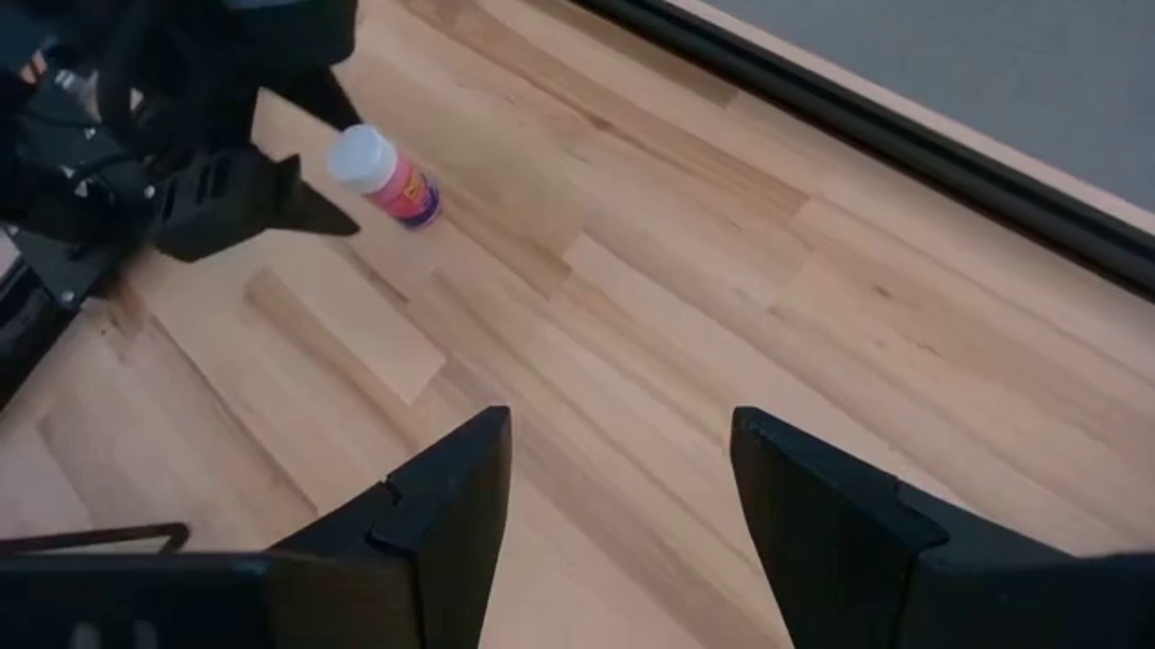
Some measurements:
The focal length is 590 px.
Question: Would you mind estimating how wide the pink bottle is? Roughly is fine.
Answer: 0.03 metres

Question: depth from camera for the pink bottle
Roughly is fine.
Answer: 0.35 metres

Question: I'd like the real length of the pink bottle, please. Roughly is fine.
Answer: 0.08 metres

